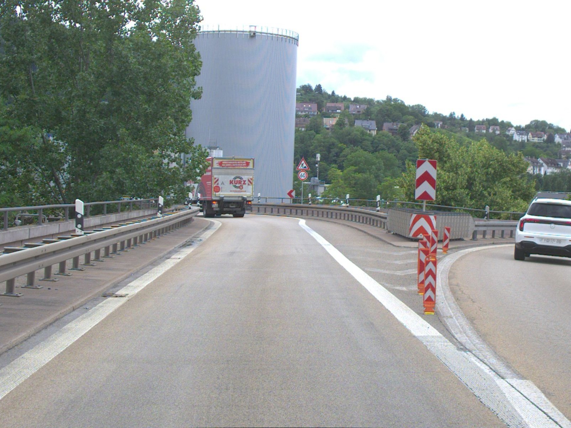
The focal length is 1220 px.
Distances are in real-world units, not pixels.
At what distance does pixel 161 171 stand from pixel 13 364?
36.8 meters

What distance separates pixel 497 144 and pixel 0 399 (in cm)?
5625

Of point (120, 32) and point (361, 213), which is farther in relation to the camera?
point (361, 213)

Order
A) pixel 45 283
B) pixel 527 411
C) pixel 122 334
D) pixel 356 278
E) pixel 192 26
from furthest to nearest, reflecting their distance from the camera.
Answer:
1. pixel 192 26
2. pixel 356 278
3. pixel 45 283
4. pixel 122 334
5. pixel 527 411

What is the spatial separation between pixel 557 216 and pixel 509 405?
22093mm

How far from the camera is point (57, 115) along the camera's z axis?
155 ft

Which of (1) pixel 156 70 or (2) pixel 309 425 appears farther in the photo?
(1) pixel 156 70

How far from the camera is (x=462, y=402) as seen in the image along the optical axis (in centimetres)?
885

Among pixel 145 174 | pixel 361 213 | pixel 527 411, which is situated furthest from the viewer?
pixel 361 213

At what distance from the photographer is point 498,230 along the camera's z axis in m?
49.5

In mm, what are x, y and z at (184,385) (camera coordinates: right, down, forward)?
(-789, 1325, 9537)

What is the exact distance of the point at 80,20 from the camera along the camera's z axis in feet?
154

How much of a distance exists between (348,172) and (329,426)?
217ft

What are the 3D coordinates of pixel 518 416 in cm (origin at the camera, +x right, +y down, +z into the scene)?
(160, 138, 840)

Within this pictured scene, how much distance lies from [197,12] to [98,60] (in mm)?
4312

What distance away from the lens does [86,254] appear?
18.5 m

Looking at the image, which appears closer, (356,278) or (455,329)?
(455,329)

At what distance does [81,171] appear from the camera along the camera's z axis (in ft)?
146

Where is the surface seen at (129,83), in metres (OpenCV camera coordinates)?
(-5.65, -4.69, 44.22)

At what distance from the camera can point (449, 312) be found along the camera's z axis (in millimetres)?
15789

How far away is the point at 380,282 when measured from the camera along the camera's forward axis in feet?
68.5

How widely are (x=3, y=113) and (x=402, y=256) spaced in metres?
19.0

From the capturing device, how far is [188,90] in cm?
4577
